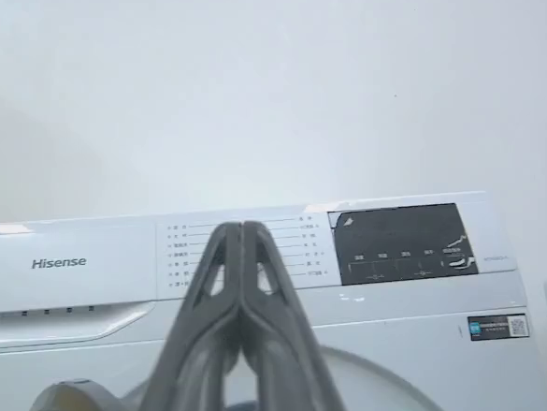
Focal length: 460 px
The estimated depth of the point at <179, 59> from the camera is 0.956 metres.
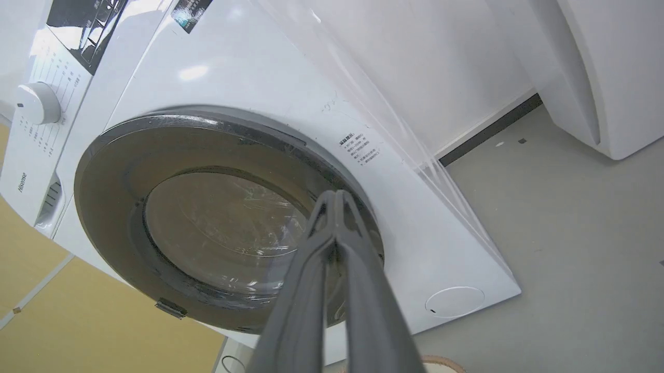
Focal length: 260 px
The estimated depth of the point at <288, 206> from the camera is 0.443 metres.
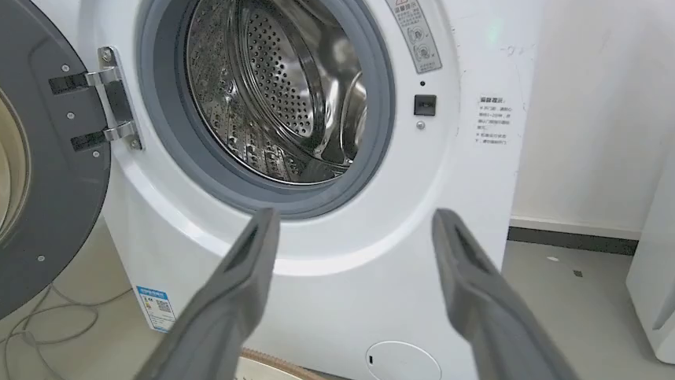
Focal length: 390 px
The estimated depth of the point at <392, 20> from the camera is 0.375 metres.
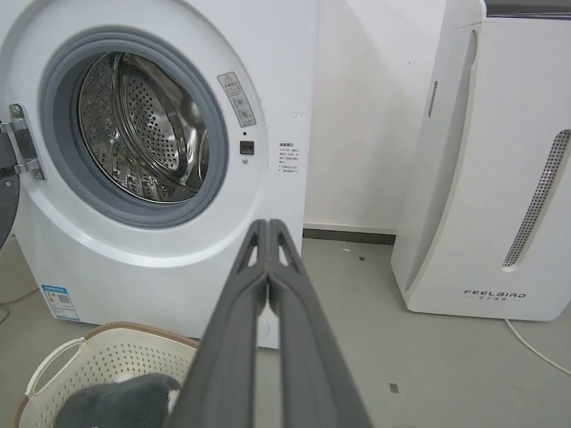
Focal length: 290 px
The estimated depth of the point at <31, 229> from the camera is 0.554 metres.
